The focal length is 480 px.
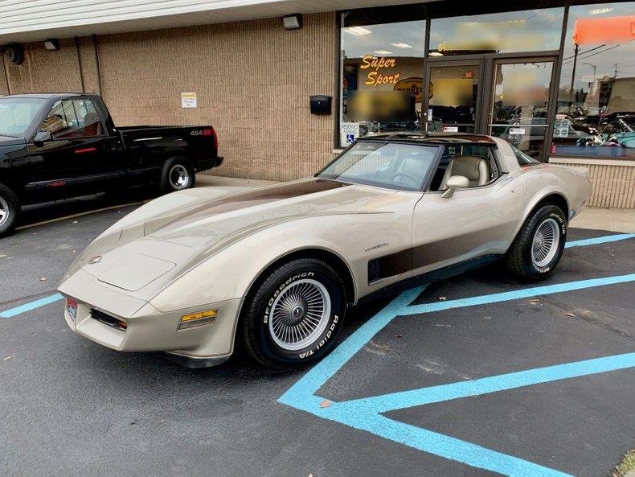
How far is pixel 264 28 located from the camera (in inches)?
406

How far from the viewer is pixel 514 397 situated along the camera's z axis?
291 centimetres

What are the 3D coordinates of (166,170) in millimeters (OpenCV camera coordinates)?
(-2790, -1265, 8805)

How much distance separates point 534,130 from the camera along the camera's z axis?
27.9 ft

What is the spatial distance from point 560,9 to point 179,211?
751 cm

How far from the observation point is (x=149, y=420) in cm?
273

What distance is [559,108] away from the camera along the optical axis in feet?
27.1

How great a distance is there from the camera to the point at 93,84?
13406 millimetres

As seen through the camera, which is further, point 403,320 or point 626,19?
point 626,19

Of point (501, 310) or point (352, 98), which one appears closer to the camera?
point (501, 310)

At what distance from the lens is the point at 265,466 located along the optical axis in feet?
7.77

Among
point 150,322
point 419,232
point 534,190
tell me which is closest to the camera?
point 150,322

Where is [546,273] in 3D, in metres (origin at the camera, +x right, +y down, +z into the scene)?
(2.35, 0.36, 4.87)

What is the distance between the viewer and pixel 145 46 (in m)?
12.1

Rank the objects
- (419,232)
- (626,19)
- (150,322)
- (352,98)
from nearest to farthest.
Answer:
1. (150,322)
2. (419,232)
3. (626,19)
4. (352,98)

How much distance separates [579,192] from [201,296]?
14.3 ft

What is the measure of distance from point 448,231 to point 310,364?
5.29ft

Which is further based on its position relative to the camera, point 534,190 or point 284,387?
point 534,190

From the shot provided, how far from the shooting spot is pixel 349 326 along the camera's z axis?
12.8 ft

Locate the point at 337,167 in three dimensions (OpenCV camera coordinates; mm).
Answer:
(192, -691, 4648)

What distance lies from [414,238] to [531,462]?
5.86 ft

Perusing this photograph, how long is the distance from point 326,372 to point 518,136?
7037 mm

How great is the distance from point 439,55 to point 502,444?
792 centimetres
